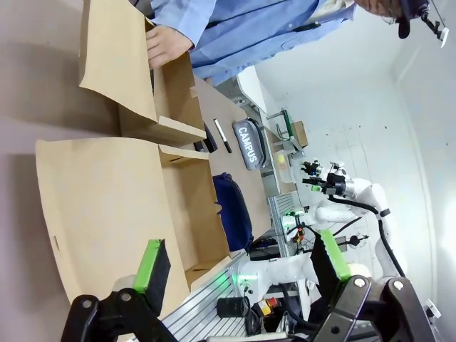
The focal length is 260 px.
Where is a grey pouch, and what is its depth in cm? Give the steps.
Pixel: (247, 132)
Opposite edges: (243, 119), (260, 167)
Size in the image = sqrt((260 - 243)**2 + (167 - 119)**2) = 51 px
Physical size ~ 21.5 cm
Distance from the camera = focal length * physical size / size in the image = 260 * 21.5 / 51 = 109.6 cm
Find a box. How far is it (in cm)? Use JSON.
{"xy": [174, 105], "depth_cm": 59.3}
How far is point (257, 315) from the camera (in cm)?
103.9
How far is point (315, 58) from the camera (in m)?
2.58
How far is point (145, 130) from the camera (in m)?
0.42
